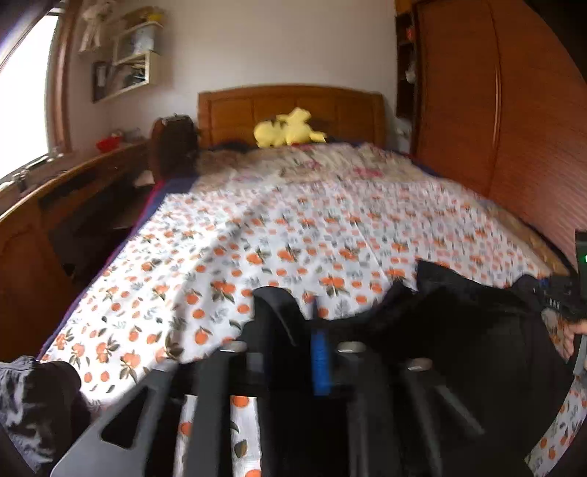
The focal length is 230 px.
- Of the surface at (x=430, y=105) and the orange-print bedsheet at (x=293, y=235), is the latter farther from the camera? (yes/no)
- No.
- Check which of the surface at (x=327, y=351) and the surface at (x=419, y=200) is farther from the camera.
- The surface at (x=419, y=200).
